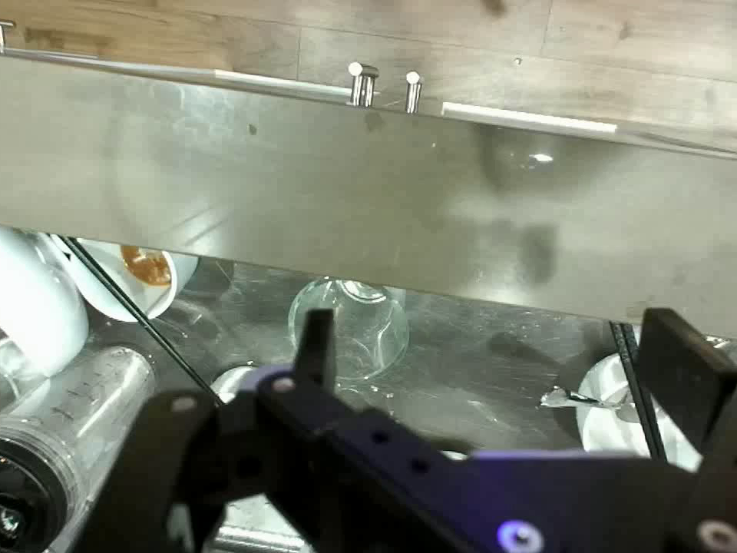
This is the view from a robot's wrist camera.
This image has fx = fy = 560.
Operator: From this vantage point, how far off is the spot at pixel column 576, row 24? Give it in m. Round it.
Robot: 1.00 metres
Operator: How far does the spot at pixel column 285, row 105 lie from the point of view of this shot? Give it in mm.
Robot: 292 millimetres
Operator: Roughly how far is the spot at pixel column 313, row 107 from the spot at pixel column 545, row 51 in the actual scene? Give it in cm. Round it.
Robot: 87 centimetres
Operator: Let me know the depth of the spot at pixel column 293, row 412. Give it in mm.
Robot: 104 millimetres
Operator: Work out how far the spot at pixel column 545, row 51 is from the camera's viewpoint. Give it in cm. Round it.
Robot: 102 centimetres
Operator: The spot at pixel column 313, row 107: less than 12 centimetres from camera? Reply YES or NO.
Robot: NO
